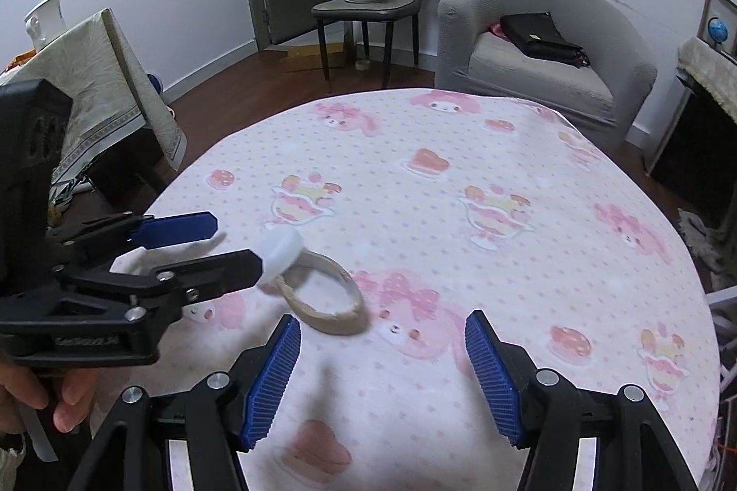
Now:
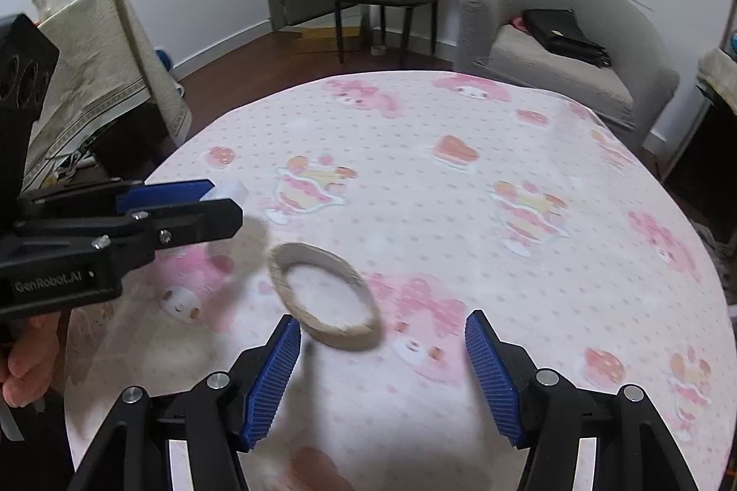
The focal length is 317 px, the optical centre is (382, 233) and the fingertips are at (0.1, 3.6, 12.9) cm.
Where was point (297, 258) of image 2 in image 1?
[294, 262]
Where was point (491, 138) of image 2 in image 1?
[461, 148]
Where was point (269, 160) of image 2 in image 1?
[265, 180]
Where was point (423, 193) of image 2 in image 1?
[401, 201]
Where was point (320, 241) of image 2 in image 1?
[313, 248]
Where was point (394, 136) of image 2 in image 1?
[374, 153]
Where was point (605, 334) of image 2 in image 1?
[570, 313]
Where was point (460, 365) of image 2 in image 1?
[437, 345]
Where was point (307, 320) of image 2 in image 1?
[304, 309]
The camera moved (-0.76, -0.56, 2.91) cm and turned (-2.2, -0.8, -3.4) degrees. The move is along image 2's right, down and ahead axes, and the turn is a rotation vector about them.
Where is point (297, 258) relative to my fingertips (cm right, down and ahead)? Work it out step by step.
Same point in image 1: (294, 262)
Lens distortion: small
With the camera's turn undone = (294, 262) rotated by (2.2, 0.8, 3.4) degrees = (298, 245)
Disparity in y = 245 - 258 = -13 px
Pixels from centre = 245 - 233 = 12 px
Depth = (focal length * move down - pixels from centre * move ahead) / disparity = (317 * (-0.56) - 12 * 2.91) / (-13) = (-177.52 - 34.92) / (-13) = -212.44 / (-13) = 16.3 cm
Right of the camera = (x - centre x) * depth / focal length = (297 - 382) * 16.3 / 317 = -4.4 cm
Down from the camera = (y - centre y) * depth / focal length = (258 - 233) * 16.3 / 317 = 1.3 cm
Offset = (right, down, depth) - fingertips = (-4.4, 1.3, 16.3) - (0.1, 3.6, 12.9) = (-4.5, -2.3, 3.4) cm
Between the fingers? no
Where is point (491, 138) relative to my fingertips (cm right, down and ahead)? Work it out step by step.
Same point in image 1: (461, 148)
Lens distortion: too large to triangulate
Depth ≈ 22.4 cm
Right of the camera ≈ 8.3 cm
Down from the camera ≈ -7.3 cm
Offset = (right, down, depth) - fingertips = (8.3, -7.3, 22.4) - (0.1, 3.6, 12.9) = (8.2, -10.9, 9.5) cm
Between the fingers? no
